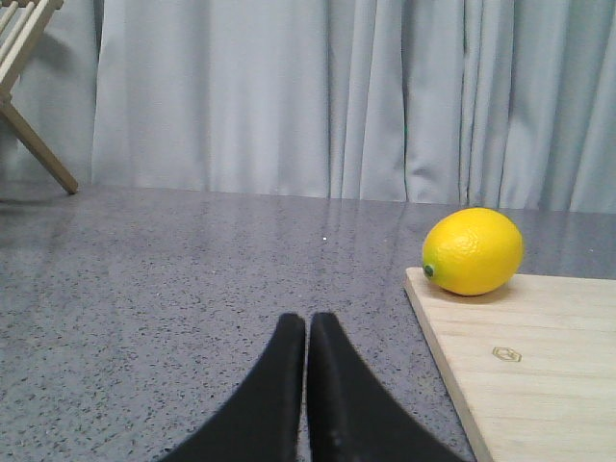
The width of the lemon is 78 mm.
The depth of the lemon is 350 mm.
